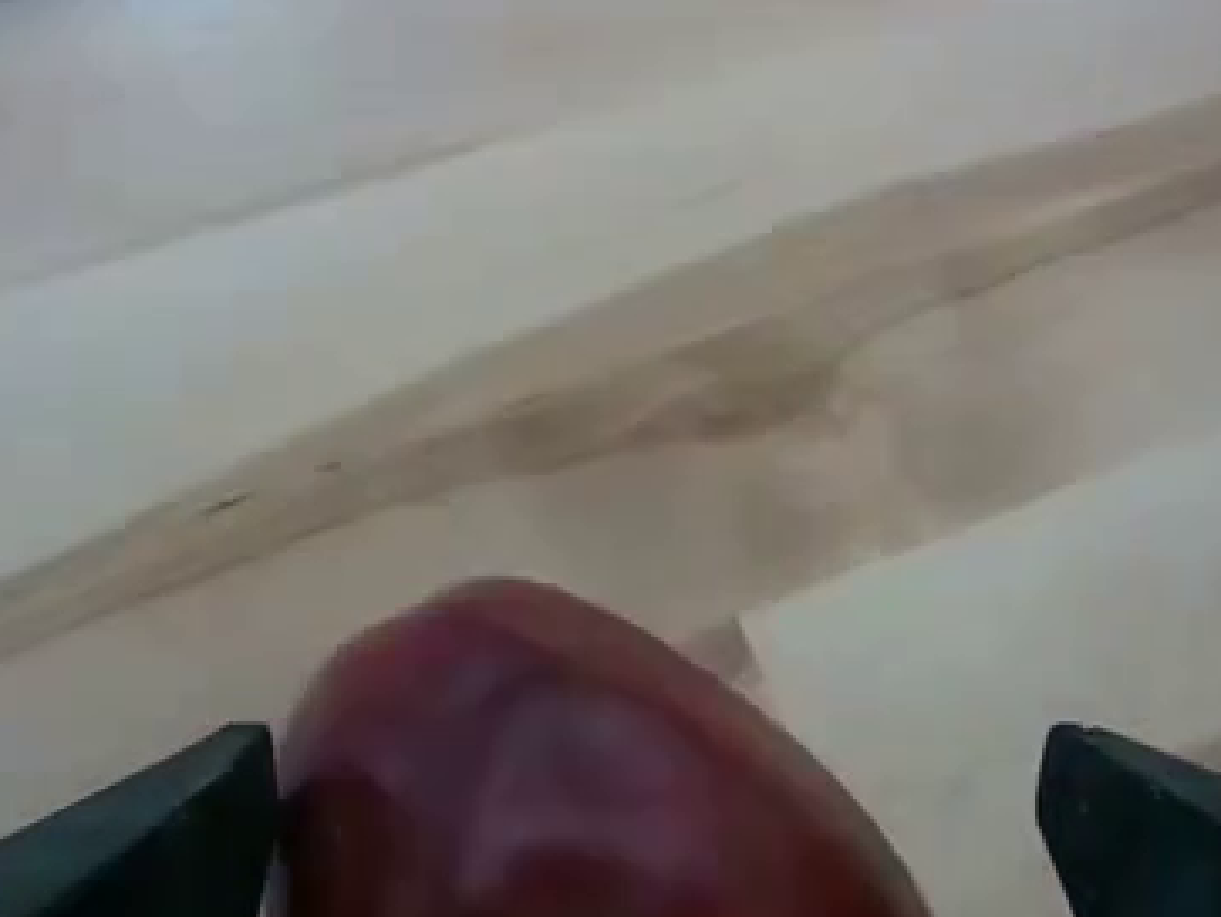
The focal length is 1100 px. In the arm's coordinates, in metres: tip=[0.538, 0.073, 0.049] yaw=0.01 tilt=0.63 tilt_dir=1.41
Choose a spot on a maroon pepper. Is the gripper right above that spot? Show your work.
Maroon pepper: at (591, 891)
Where the gripper would land: (665, 772)
Offset right in the image: about -0.008 m
Offset up in the image: about -0.012 m
Image right, in the arm's axes = (cos(yaw), sin(yaw)) = (cos(0.01), sin(0.01)) = (1.000, 0.010)
Image up, in the arm's axes = (-sin(yaw), cos(yaw)) = (-0.010, 1.000)
Move = offset right * image right + offset up * image up = -0.008 * (1.000, 0.010) + (-0.012) * (-0.010, 1.000) = (-0.008, -0.012) m
Goal = tip + move = (0.538, 0.073) + (-0.008, -0.012) = (0.530, 0.061) m
Distance to move = sqrt((-0.008)^2 + (-0.012)^2) = 0.014 m
Lined up (within 0.02 m)? 0.014 < 0.02, so yes
